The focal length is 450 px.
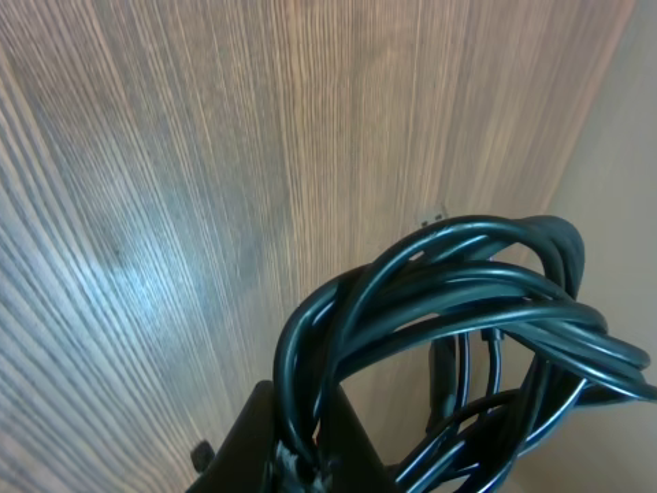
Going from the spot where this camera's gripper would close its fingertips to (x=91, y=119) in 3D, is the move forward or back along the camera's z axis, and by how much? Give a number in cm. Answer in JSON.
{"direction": "forward", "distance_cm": 9.9}

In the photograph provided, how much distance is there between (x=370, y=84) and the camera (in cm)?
28.5

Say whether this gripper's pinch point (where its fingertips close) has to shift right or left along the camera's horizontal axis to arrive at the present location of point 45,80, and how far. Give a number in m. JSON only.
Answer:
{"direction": "left", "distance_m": 0.110}

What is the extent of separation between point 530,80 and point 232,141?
0.285m

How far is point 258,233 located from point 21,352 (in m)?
0.156

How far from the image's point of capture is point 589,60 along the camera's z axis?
1.428 ft

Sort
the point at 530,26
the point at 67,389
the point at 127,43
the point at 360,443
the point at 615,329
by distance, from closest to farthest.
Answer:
the point at 360,443
the point at 127,43
the point at 67,389
the point at 530,26
the point at 615,329

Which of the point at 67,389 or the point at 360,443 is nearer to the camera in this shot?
the point at 360,443

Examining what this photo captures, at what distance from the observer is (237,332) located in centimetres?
34.8

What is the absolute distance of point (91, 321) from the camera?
0.256 m

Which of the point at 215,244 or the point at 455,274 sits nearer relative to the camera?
the point at 455,274

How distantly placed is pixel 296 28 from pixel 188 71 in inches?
2.48

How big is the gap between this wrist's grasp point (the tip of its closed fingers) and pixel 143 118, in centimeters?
17.1

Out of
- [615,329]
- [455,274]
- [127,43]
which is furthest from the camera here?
[615,329]

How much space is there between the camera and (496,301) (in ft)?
0.347

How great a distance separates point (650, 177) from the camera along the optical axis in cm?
48.9

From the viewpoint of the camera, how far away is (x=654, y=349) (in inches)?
22.56

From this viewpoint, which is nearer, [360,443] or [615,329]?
[360,443]

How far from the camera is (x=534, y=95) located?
41.0cm

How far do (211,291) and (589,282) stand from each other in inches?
20.49

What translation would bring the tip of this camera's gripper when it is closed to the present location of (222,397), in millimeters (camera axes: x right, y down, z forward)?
(-87, 100, 293)

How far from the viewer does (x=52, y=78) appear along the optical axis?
17.6 centimetres

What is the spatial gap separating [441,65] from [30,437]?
1.235 feet

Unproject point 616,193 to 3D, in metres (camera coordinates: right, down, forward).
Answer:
(0.329, -0.060, 0.525)

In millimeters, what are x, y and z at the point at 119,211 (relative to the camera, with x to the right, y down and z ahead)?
(-111, -19, 229)

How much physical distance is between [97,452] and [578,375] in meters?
0.345

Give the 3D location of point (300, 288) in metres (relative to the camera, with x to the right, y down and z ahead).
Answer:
(-0.024, 0.034, 0.364)
